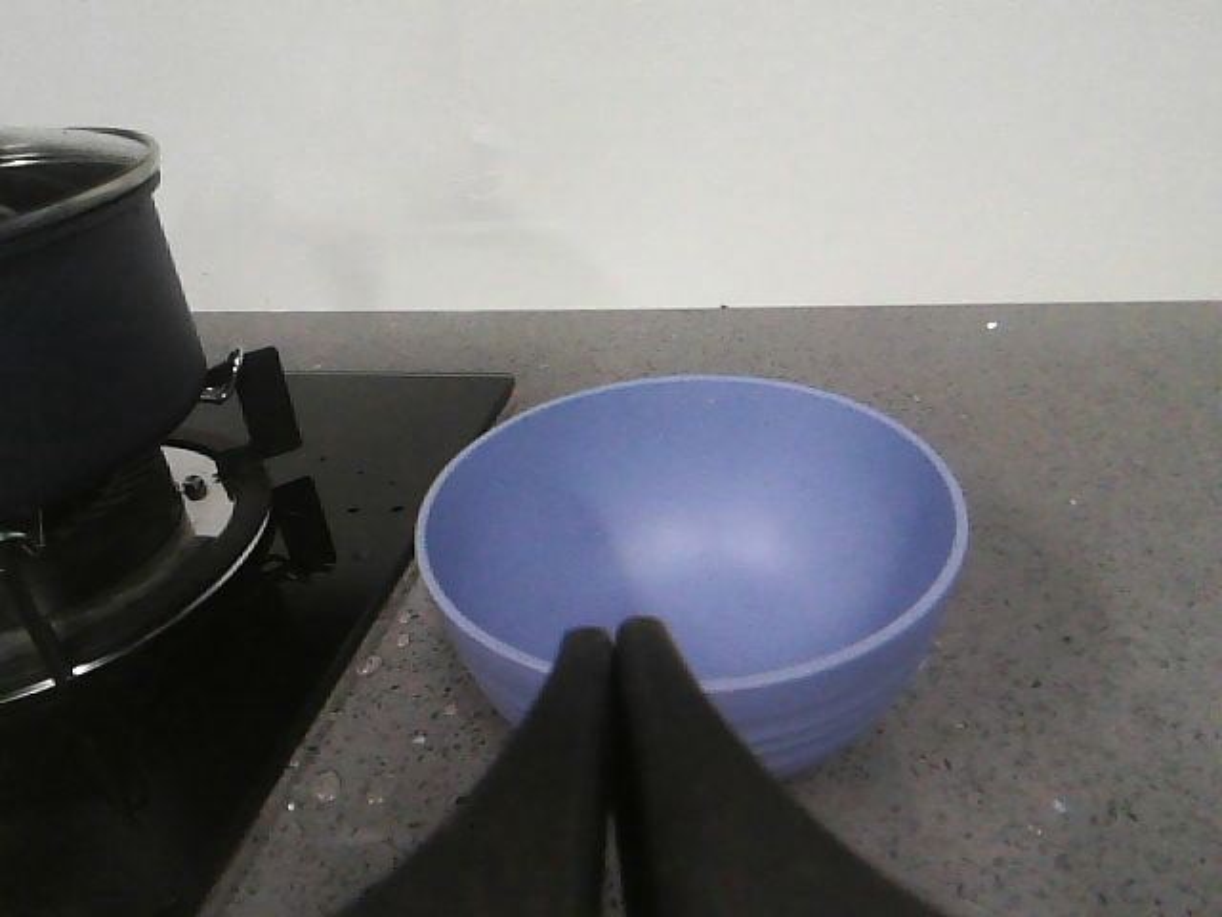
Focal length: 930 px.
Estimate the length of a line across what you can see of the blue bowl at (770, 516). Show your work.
Physical span ≈ 13.8 cm
Edges: (423, 506), (938, 610)
Apparent span = sqrt((938 - 423)^2 + (610 - 506)^2) = 525 px
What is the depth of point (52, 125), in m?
0.588
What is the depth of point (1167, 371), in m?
0.448
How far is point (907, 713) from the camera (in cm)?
27.9
